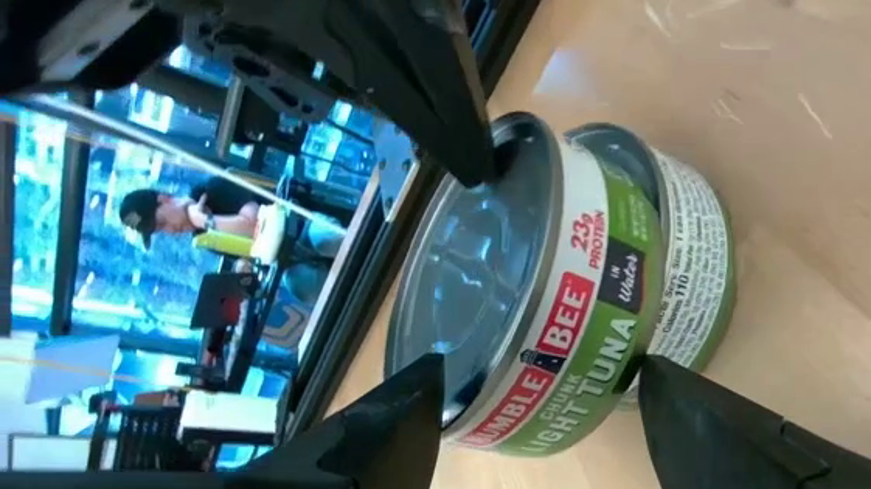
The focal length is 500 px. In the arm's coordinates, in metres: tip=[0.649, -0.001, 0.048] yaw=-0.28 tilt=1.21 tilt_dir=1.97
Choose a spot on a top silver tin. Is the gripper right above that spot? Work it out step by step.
Top silver tin: at (542, 280)
Going straight down, the gripper lands at: (547, 372)
Offset right in the picture ≈ 0.014 m
Offset up in the picture ≈ 0.013 m
Picture right, in the arm's axes = (cos(yaw), sin(yaw)) = (cos(-0.28), sin(-0.28)) = (0.961, -0.276)
Picture up, in the arm's axes = (-sin(yaw), cos(yaw)) = (0.276, 0.961)
Move = offset right × picture right + offset up × picture up = 0.014 × (0.961, -0.276) + 0.013 × (0.276, 0.961) = (0.017, 0.009) m
Goal = tip + move = (0.649, -0.001) + (0.017, 0.009) = (0.666, 0.008) m
Length of the move = √(0.017² + 0.009²) = 0.019 m
Lined up (within 0.02 m)? 0.019 < 0.02, so yes
